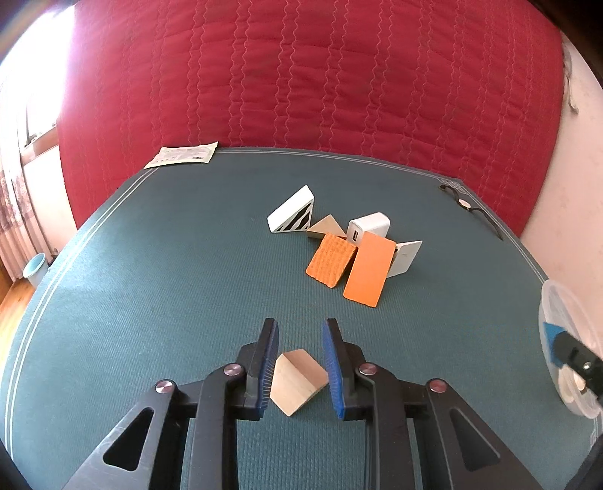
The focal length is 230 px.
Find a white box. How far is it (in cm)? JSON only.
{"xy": [294, 215], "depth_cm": 23.2}
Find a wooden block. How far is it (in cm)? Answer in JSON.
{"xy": [375, 250], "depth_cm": 18.4}
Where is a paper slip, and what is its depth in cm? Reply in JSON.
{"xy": [199, 153], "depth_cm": 40.4}
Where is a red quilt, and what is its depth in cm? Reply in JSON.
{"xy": [432, 94], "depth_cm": 36.8}
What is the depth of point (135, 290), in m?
0.168
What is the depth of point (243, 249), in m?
0.218
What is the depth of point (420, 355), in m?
0.151
